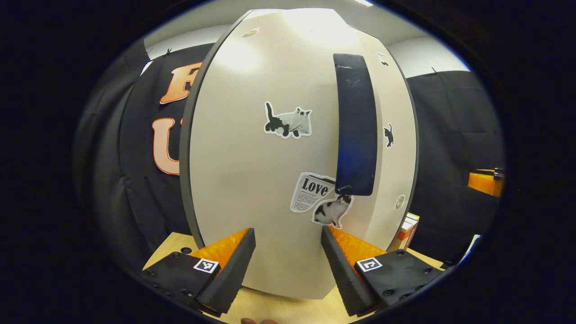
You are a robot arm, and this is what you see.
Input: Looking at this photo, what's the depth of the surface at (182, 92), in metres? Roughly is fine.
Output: 0.47
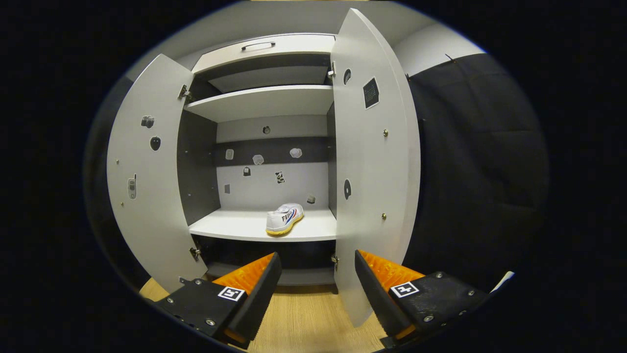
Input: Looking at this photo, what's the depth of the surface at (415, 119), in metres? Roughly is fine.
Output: 0.11
